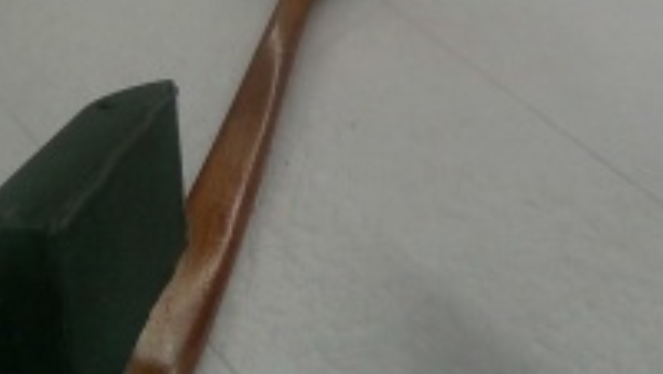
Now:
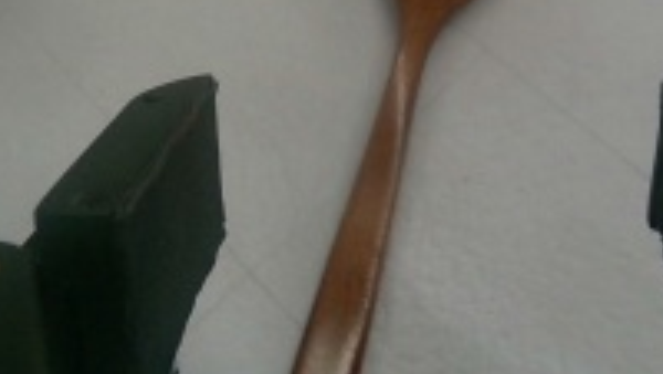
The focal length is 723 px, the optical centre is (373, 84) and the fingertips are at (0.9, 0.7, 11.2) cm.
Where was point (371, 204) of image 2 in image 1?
[240, 139]
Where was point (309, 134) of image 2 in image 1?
[185, 79]
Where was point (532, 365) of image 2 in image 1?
[417, 318]
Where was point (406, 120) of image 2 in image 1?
[284, 62]
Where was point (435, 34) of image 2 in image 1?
out of view
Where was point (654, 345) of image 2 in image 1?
[559, 296]
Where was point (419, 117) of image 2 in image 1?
[304, 62]
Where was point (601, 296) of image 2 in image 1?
[500, 244]
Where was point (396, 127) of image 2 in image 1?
[272, 67]
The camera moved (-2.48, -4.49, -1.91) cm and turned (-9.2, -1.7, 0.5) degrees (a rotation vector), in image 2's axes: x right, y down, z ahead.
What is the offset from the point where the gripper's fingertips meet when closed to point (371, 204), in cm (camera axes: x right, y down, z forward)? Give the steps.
In image 1: (240, 139)
Lens distortion: small
With the camera's turn undone = (240, 139) rotated by (9.2, 1.7, -0.5) degrees = (262, 24)
Disparity in y = 24 - 204 = -180 px
Pixels from centre = 24 - 84 = -60 px
Depth = (focal length · move down - pixels from centre · move ahead) / disparity = (723 · (-4.49) - (-60) · (-1.91)) / (-180) = (-3246.27 - 114.6) / (-180) = -3360.87 / (-180) = 18.7 cm
Right of the camera = (x - centre x) · depth / focal length = (371 - 373) · 18.7 / 723 = -0.1 cm
Down from the camera = (y - centre y) · depth / focal length = (204 - 84) · 18.7 / 723 = 3.1 cm
Offset = (right, down, depth) - fingertips = (-0.1, 3.1, 18.7) - (0.9, 0.7, 11.2) = (-1.0, 2.4, 7.5) cm
Would the fingertips close on that exact spot? no
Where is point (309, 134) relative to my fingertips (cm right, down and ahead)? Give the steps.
In image 1: (185, 79)
Lens distortion: small
With the camera's turn undone = (185, 79) rotated by (9.2, 1.7, -0.5) degrees = (205, -36)
Disparity in y = -36 - 134 = -170 px
Pixels from centre = -36 - 84 = -120 px
Depth = (focal length · move down - pixels from centre · move ahead) / disparity = (723 · (-4.49) - (-120) · (-1.91)) / (-170) = (-3246.27 - 229.2) / (-170) = -3475.47 / (-170) = 20.4 cm
Right of the camera = (x - centre x) · depth / focal length = (309 - 373) · 20.4 / 723 = -1.8 cm
Down from the camera = (y - centre y) · depth / focal length = (134 - 84) · 20.4 / 723 = 1.4 cm
Offset = (right, down, depth) - fingertips = (-1.8, 1.4, 20.4) - (0.9, 0.7, 11.2) = (-2.7, 0.7, 9.2) cm
Would the fingertips close on that exact spot? no
